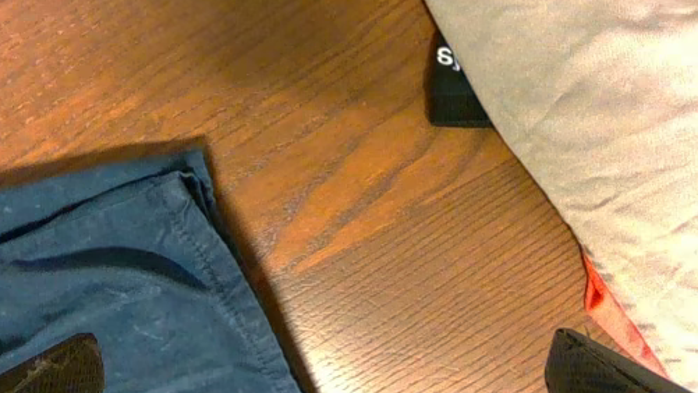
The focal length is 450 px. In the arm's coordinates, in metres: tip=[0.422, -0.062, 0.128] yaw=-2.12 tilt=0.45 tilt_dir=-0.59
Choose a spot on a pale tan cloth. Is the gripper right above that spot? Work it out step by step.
Pale tan cloth: pixel (610, 45)
Spot straight below the gripper: (315, 277)
Error right in the picture ≈ 0.136 m
Error up in the picture ≈ 0.113 m
Picture right, in the arm's axes = (cos(yaw), sin(yaw)) = (cos(-2.12), sin(-2.12)) = (-0.522, -0.853)
Picture up, in the arm's axes = (-sin(yaw), cos(yaw)) = (0.853, -0.522)
Move = error right · picture right + error up · picture up = 0.136 · (-0.522, -0.853) + 0.113 · (0.853, -0.522) = (0.025, -0.175) m
New position = tip + move = (0.422, -0.062) + (0.025, -0.175) = (0.447, -0.237) m
Length of the move = √(0.025² + (-0.175)²) = 0.177 m
Lined up (within 0.02 m)? 0.177 ≥ 0.02, so no
